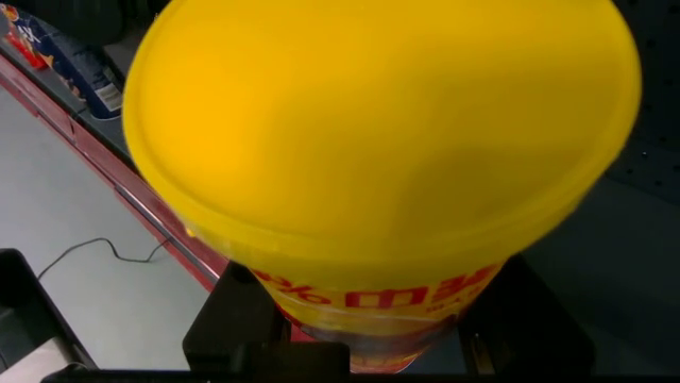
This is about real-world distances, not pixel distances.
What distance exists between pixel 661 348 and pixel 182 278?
1.310 m

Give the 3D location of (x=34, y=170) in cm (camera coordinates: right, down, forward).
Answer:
(-132.2, -8.7, 151.4)

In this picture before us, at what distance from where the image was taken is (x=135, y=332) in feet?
3.875

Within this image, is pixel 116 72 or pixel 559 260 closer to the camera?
pixel 559 260

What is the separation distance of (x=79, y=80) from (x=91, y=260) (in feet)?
3.920

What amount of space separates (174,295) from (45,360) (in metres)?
0.834

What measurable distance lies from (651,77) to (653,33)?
34mm

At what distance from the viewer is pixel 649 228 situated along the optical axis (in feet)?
0.987

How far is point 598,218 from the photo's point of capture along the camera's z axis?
0.310 metres

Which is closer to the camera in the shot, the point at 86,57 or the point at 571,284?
the point at 571,284

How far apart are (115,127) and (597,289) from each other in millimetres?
552

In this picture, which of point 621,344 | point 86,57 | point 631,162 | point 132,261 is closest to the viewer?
point 621,344

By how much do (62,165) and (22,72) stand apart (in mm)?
1199

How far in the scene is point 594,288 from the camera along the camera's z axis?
274 mm

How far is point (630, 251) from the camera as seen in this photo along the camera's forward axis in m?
0.289

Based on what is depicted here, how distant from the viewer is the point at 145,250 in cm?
134.5

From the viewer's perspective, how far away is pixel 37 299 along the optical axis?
0.508 m

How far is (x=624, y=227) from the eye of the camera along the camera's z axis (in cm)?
30.3

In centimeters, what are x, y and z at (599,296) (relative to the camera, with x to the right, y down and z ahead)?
(20.3, 8.2, 27.0)

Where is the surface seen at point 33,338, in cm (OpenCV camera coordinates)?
(-41.7, 20.3, 47.7)

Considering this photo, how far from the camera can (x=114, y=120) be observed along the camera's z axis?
464 mm

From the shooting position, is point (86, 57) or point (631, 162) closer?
point (631, 162)

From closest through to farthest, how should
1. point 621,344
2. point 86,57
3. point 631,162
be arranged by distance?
point 621,344, point 631,162, point 86,57
